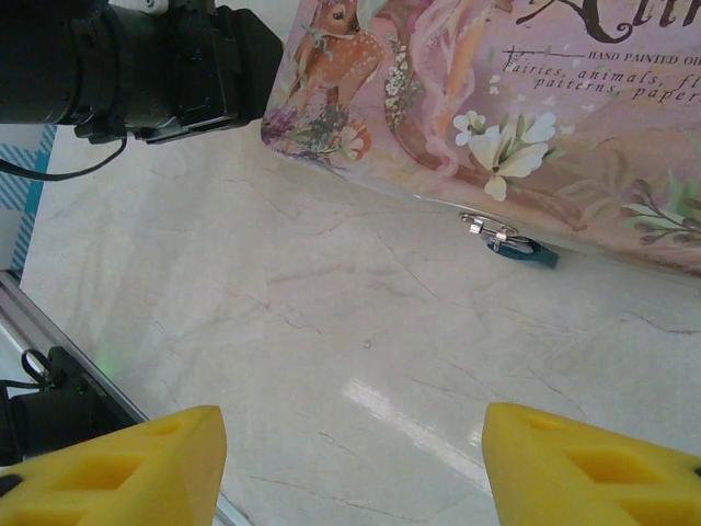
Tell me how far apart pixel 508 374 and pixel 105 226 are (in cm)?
42.4

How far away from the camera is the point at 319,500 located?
281 mm

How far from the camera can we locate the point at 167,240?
39.4cm

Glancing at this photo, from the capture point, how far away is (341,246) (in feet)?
0.94

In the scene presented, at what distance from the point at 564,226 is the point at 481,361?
114 millimetres

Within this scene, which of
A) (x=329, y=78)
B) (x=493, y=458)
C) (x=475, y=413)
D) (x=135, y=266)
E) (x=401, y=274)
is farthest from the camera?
(x=135, y=266)

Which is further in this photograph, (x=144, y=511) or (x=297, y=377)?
(x=297, y=377)

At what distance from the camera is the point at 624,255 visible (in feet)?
0.42

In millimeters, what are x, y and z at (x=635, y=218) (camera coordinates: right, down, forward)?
(87, -14, 127)

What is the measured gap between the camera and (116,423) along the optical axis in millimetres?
404

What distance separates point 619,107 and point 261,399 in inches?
10.93

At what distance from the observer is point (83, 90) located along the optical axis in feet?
0.59

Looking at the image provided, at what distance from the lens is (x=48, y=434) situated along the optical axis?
1.251ft

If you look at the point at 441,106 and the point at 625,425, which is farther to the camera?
the point at 625,425

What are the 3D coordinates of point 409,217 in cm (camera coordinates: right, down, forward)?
(3.9, -2.9, 26.2)

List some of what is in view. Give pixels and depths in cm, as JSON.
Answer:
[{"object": "silver hasp", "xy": [482, 225], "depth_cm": 16.4}]

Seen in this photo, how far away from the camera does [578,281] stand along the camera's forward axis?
0.686ft

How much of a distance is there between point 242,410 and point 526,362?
210 mm
